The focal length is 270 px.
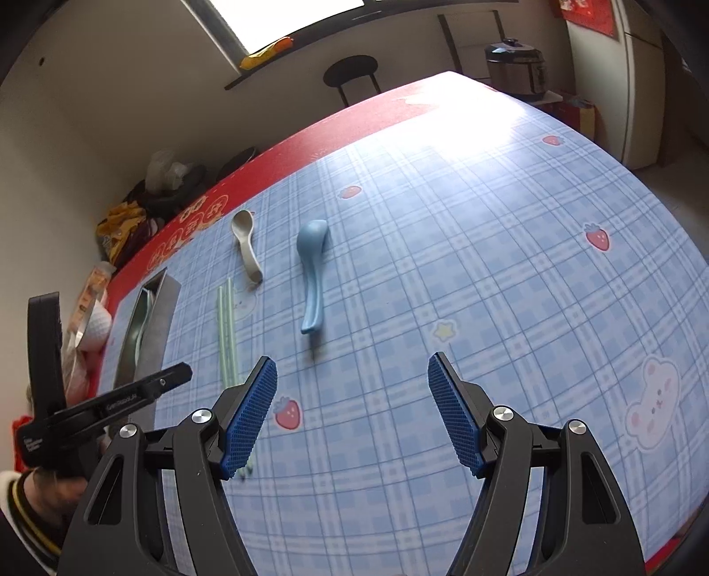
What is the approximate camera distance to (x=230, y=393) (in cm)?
8.7

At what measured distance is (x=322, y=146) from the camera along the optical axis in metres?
0.425

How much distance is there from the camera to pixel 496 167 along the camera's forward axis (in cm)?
23.8

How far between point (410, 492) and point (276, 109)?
53.32 inches

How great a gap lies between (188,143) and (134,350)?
115.9 centimetres

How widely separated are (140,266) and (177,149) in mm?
835

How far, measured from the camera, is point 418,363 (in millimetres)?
178

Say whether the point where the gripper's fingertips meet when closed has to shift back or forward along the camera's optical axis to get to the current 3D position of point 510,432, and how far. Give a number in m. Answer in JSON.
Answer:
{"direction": "back", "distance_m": 0.067}

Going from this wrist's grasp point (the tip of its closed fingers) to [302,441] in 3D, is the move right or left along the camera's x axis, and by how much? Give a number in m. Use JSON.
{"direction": "left", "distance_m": 0.036}

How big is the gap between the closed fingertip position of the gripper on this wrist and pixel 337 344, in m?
0.084

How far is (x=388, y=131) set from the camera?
366 millimetres

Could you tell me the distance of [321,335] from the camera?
0.224 metres

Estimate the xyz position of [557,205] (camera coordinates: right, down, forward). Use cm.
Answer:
(18.8, -8.0, 18.5)

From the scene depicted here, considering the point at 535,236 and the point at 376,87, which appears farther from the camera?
the point at 376,87

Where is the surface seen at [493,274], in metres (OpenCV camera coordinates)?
(0.108, -0.015, 0.185)

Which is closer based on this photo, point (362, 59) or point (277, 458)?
point (277, 458)

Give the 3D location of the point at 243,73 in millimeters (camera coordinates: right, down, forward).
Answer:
(-466, -970, 841)

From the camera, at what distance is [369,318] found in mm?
213

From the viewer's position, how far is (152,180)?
92.3 centimetres

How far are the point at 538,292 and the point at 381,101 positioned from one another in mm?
496

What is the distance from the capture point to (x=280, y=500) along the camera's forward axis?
15.9 cm

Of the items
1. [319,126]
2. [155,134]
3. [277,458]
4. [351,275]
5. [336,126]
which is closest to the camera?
[277,458]

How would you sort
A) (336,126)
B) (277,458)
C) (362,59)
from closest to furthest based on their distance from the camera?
(277,458)
(336,126)
(362,59)

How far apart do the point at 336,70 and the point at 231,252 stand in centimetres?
102.7

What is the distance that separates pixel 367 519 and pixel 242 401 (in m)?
0.128

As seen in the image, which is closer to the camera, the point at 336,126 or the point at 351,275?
the point at 351,275

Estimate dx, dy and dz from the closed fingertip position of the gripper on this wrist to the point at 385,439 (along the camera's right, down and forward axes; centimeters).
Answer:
(2.2, 5.8, 3.0)
